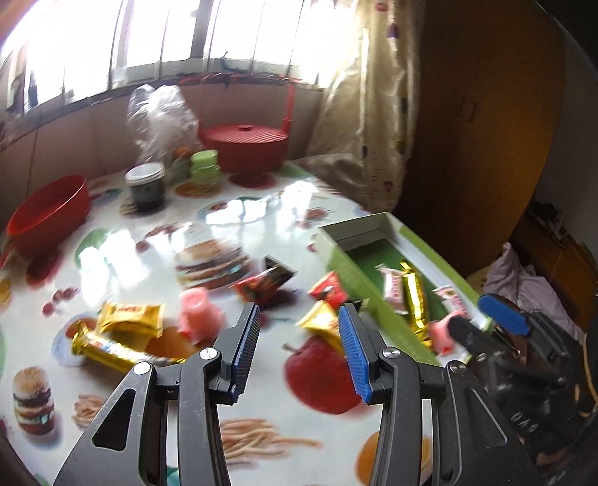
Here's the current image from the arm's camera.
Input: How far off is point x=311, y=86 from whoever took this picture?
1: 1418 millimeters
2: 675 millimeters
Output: 2
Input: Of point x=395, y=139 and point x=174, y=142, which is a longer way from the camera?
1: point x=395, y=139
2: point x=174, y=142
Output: 1
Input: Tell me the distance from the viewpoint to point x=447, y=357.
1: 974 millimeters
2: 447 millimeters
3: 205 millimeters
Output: 3
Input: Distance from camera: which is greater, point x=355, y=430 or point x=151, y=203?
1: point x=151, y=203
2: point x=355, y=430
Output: 1
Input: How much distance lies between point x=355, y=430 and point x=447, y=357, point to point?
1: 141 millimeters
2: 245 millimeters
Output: 1
